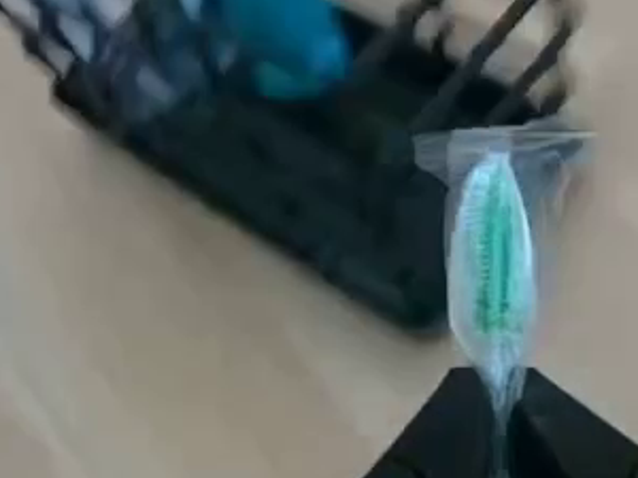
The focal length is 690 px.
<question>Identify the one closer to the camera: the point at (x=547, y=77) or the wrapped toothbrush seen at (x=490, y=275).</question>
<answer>the wrapped toothbrush seen at (x=490, y=275)</answer>
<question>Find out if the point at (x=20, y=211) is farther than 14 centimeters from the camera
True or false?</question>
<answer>true</answer>
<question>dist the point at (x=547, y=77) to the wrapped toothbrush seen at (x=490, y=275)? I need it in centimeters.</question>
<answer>~13.5 centimeters</answer>
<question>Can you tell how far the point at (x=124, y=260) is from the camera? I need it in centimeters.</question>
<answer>~22.6 centimeters</answer>
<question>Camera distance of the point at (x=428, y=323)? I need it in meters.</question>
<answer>~0.178 meters</answer>
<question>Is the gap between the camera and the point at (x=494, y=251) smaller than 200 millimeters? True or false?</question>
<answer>true</answer>
